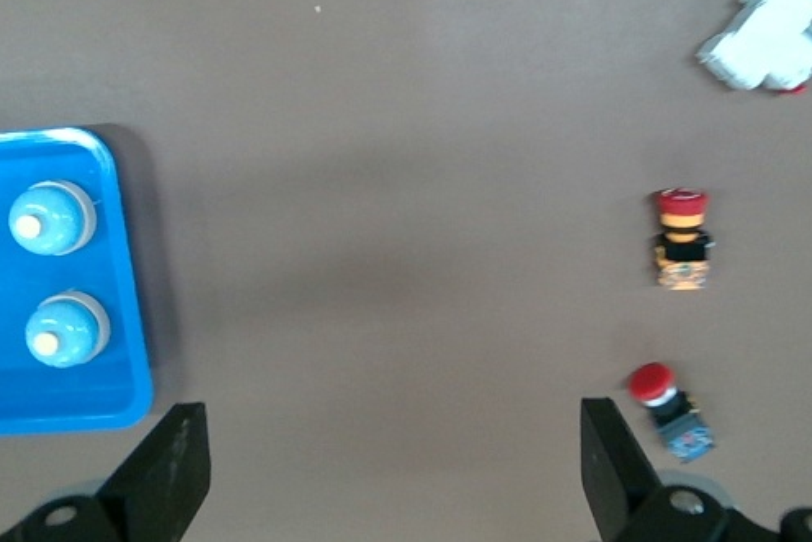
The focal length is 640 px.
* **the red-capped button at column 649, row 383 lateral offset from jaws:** right 7.5 inches
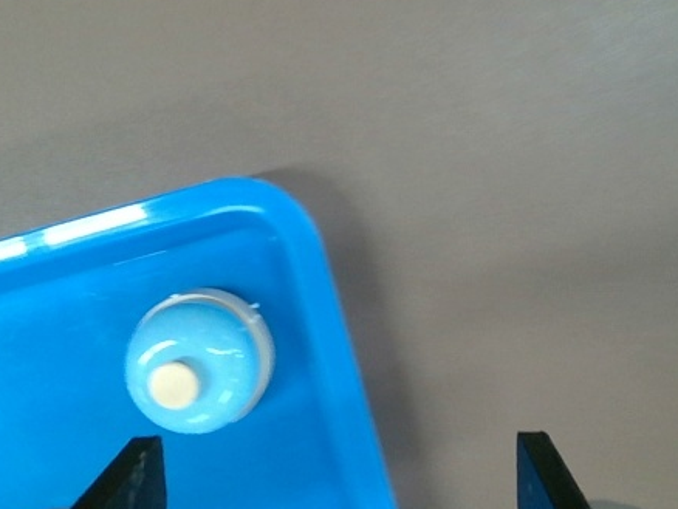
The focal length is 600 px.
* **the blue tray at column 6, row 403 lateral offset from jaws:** left 6.7 inches
